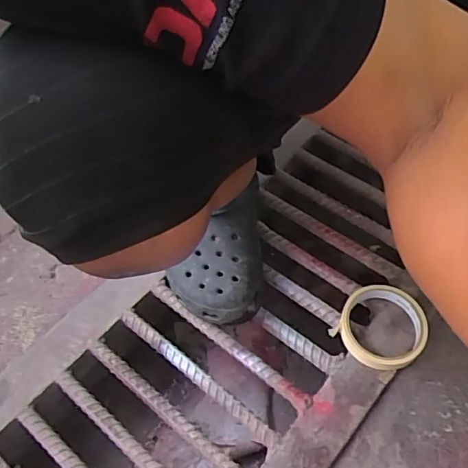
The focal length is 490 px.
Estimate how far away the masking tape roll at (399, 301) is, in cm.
52.0
